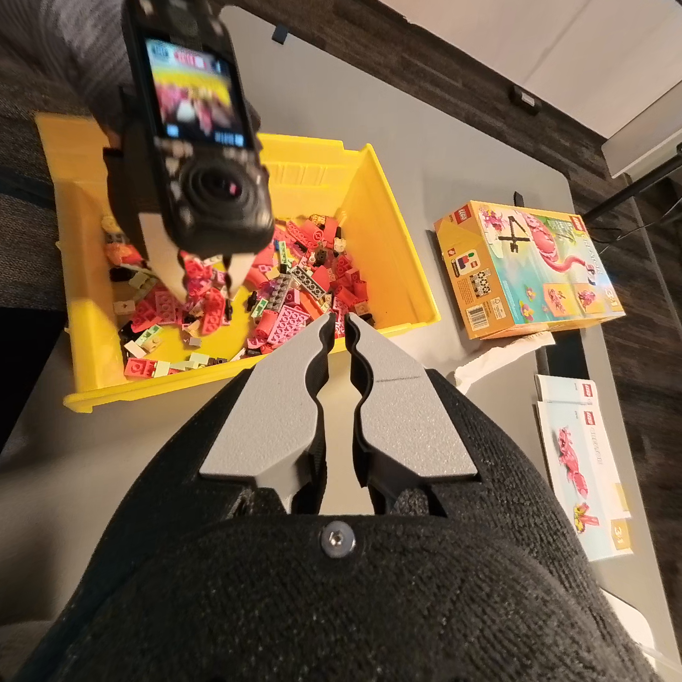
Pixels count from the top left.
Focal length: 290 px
How much more remote from the camera is the point at <318, 153> than the point at <272, 518>?
(A) 9.7 in
(B) 6.8 in
Answer:
A
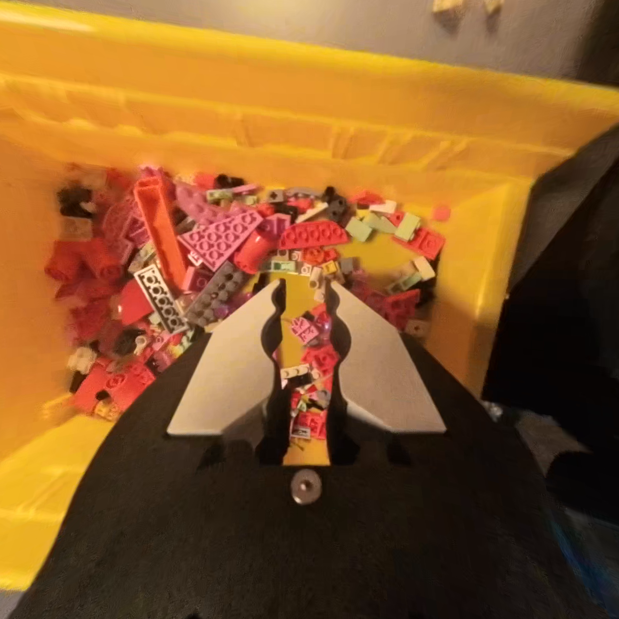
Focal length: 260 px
How much more remote from the camera is the point at <535, 196> than the point at <229, 133>?
(A) 2.5 in
(B) 4.3 in
Answer:
A
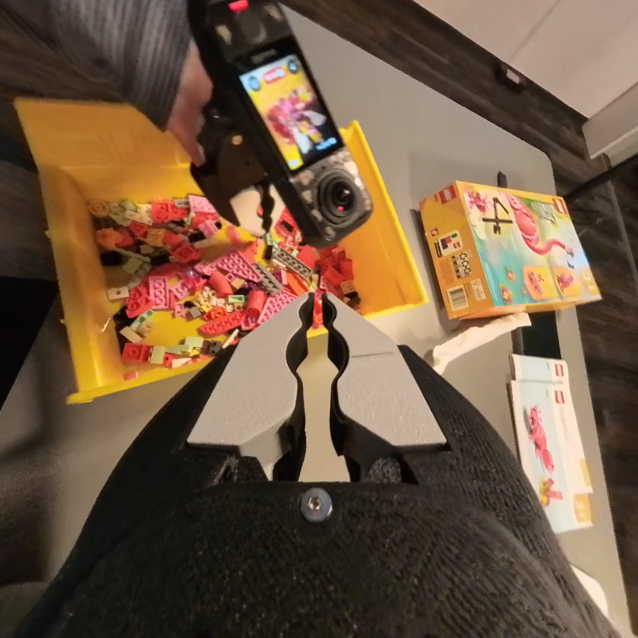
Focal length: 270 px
How much more remote from the camera is the point at <445, 85> than the point at <322, 402>?
(A) 34.3 in
(B) 61.6 in
Answer:
B
